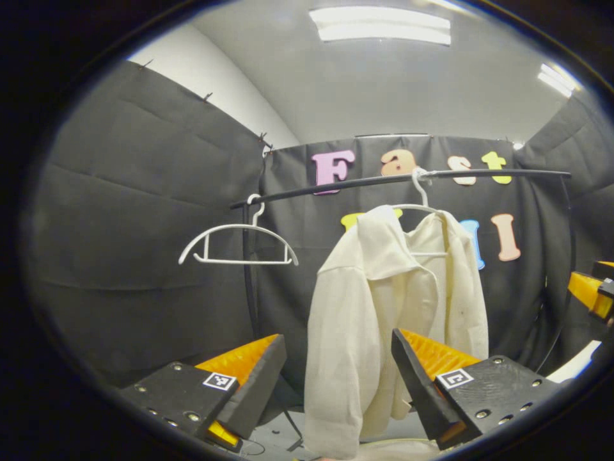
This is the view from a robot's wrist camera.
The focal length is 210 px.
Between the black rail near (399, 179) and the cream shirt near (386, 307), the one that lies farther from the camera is the black rail.
